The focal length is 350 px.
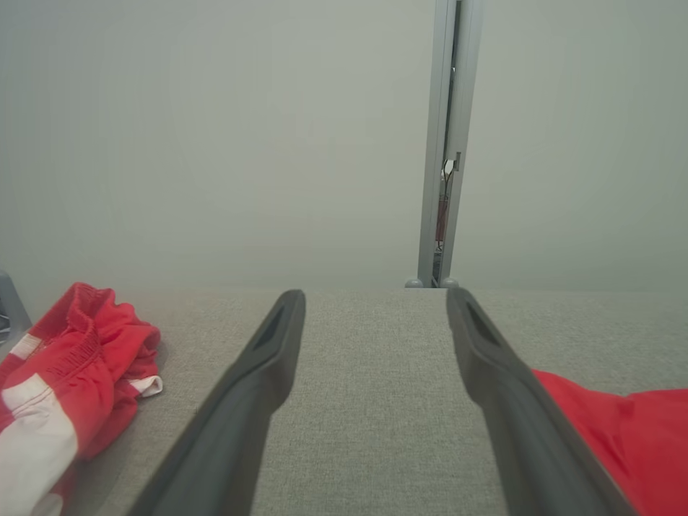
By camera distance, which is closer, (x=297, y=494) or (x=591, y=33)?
(x=297, y=494)

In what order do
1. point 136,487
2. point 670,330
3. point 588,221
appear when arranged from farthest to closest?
point 588,221, point 670,330, point 136,487

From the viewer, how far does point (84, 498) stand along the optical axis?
20.7 cm

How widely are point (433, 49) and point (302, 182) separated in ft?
1.028

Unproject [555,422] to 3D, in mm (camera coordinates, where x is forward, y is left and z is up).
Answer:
(58, -37, -29)

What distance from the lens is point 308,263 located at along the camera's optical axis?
2.431ft

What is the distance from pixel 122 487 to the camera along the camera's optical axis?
21.3 centimetres

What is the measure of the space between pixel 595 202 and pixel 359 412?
2.084 feet

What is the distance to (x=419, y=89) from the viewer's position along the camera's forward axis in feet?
1.937

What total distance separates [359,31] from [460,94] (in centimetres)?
19.1

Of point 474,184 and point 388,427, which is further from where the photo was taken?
point 474,184

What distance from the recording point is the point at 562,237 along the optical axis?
66.0 cm

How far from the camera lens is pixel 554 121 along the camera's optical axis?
585mm

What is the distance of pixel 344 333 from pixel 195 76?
53.3cm

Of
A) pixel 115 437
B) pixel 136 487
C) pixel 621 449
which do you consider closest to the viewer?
pixel 621 449

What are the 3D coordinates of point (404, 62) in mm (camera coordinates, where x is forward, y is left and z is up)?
(577, -99, 317)

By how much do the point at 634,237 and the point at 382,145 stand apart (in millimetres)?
529

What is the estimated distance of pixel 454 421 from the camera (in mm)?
237

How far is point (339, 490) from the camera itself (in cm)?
20.1

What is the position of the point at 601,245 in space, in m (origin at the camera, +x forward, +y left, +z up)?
(0.655, -0.515, 0.027)

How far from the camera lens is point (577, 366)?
0.280m

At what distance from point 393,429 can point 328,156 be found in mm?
517

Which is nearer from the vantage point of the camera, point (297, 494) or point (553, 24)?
point (297, 494)
